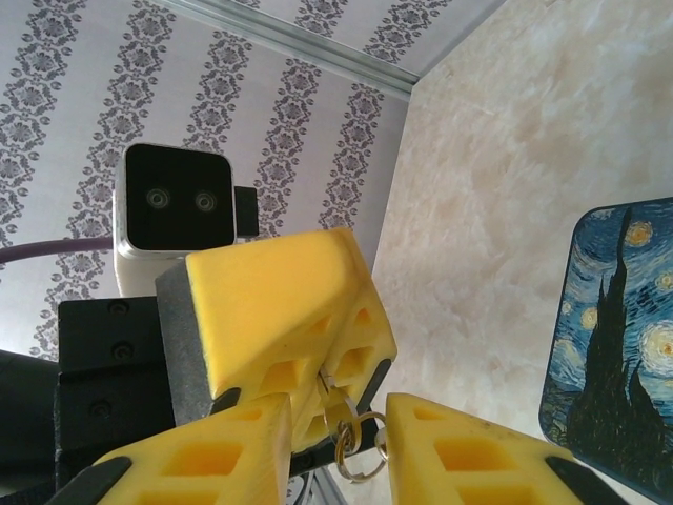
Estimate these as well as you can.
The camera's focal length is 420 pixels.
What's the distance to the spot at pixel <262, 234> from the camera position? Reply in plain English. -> 0.749 meters from the camera.
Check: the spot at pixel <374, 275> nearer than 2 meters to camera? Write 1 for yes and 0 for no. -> 1
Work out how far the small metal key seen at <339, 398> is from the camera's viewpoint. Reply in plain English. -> 0.106 meters or so.
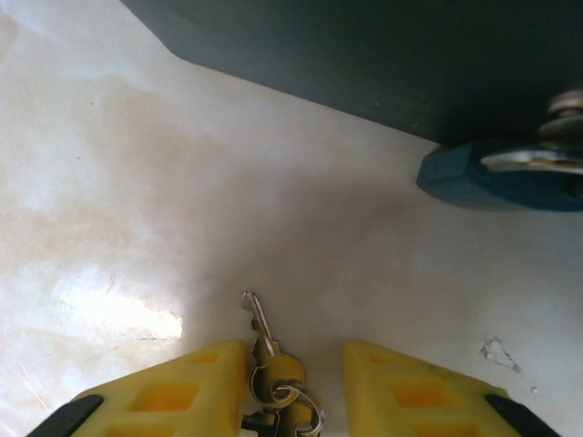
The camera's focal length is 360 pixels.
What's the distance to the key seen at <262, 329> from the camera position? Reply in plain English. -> 0.092 meters from the camera.
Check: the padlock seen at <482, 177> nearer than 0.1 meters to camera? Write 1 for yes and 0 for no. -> 1
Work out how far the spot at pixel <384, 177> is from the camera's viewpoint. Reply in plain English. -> 0.087 meters or so.
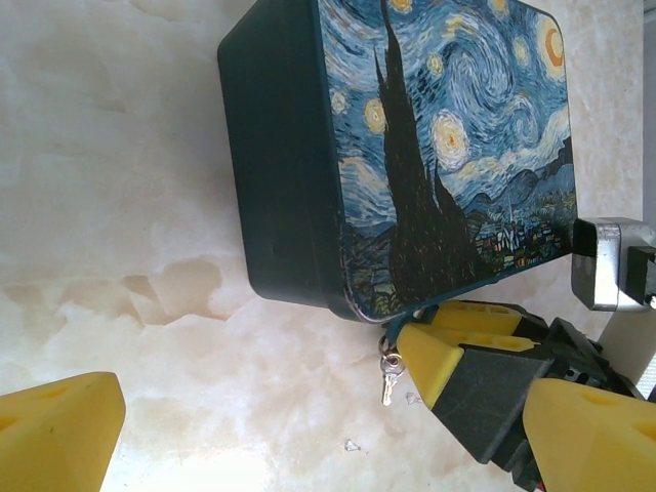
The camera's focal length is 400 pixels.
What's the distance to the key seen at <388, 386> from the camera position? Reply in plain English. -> 0.237 meters from the camera.
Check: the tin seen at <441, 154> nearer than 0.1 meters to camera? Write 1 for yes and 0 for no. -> 0
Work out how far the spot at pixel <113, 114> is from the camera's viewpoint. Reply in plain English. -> 0.155 meters or so.
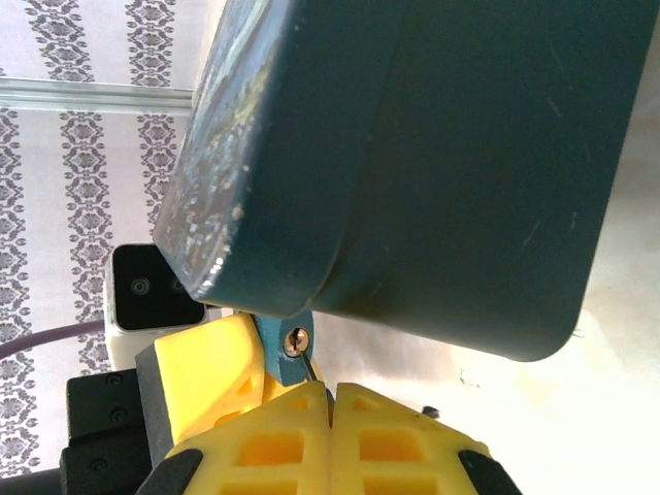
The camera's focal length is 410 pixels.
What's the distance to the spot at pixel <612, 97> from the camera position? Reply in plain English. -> 0.080 meters from the camera.
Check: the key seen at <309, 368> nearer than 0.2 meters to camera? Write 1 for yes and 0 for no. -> 1
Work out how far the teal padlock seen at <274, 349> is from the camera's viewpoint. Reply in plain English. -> 0.113 meters or so.
